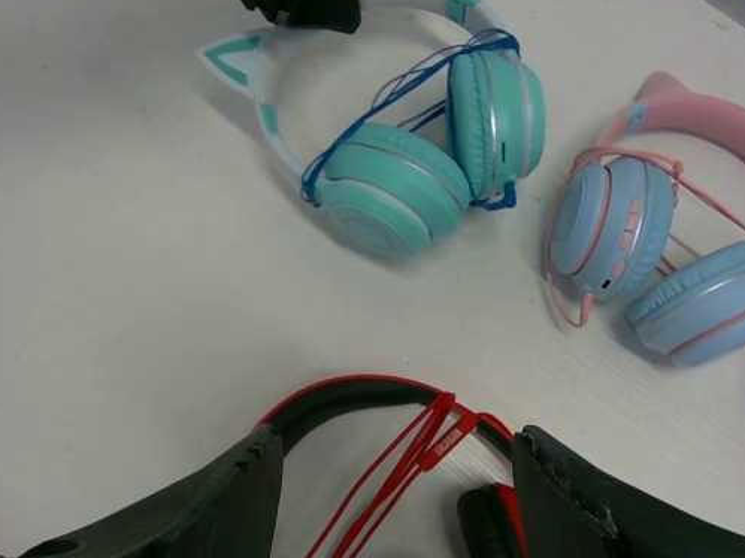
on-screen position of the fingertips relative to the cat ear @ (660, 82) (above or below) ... below
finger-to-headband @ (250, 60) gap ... 31 cm
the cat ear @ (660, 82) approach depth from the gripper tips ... 34 cm
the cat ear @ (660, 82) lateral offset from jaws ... 19 cm right
